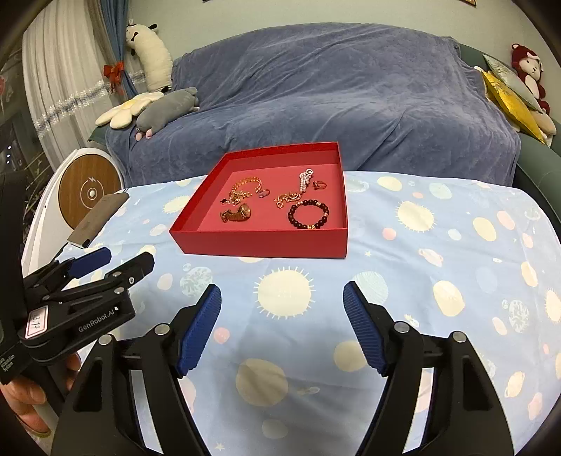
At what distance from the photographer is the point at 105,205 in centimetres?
47.7

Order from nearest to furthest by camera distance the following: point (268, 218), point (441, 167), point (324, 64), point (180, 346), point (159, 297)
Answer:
point (180, 346) < point (159, 297) < point (268, 218) < point (441, 167) < point (324, 64)

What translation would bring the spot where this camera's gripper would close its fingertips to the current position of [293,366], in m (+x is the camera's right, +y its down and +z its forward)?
(0.011, 0.096, 0.047)

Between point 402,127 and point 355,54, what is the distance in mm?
596

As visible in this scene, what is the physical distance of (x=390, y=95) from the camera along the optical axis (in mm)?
776

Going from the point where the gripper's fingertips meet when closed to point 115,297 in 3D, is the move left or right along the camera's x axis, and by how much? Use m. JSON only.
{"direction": "left", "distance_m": 0.096}

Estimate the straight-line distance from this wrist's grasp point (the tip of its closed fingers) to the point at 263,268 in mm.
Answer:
139

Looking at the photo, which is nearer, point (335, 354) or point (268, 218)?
point (335, 354)

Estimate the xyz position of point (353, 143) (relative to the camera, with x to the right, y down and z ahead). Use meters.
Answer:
(0.267, -0.310, 0.720)

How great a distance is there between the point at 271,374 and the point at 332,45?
1372 millimetres

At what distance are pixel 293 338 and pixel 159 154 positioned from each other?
42.75 inches

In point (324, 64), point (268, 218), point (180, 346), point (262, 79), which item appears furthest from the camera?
point (262, 79)

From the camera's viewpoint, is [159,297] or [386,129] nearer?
[159,297]

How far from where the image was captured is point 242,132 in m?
0.81

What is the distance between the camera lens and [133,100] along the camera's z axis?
1.01 m

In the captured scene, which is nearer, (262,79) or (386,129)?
(386,129)

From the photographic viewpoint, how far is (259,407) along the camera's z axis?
14.7 centimetres

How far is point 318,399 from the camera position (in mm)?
147

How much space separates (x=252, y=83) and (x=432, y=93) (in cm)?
97.7

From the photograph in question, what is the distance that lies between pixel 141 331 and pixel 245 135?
30.82 inches

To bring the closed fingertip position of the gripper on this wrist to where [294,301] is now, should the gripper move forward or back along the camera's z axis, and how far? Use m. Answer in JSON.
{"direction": "forward", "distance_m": 0.099}

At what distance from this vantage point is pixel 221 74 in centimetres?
113.6

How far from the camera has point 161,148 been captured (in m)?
0.92

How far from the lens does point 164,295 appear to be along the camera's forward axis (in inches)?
10.08

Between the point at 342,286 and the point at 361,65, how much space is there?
45.87 inches

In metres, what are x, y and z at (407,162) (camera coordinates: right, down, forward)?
(0.479, -0.246, 0.690)

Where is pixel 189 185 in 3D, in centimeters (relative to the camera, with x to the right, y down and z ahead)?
(-21.1, -9.9, 46.4)
